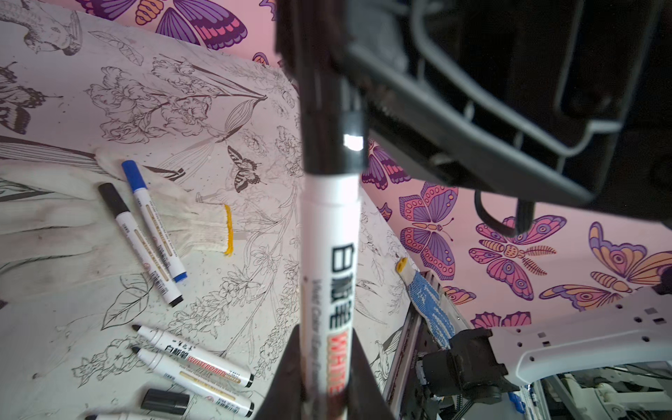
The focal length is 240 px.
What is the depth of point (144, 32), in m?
0.412
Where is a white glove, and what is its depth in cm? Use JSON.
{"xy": [64, 244], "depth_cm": 20.5}
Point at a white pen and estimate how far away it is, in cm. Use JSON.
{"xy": [166, 342], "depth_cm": 21.9}
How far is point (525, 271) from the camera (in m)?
0.597
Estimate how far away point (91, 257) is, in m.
0.217
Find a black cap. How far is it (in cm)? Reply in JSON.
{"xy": [108, 191], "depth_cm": 24.0}
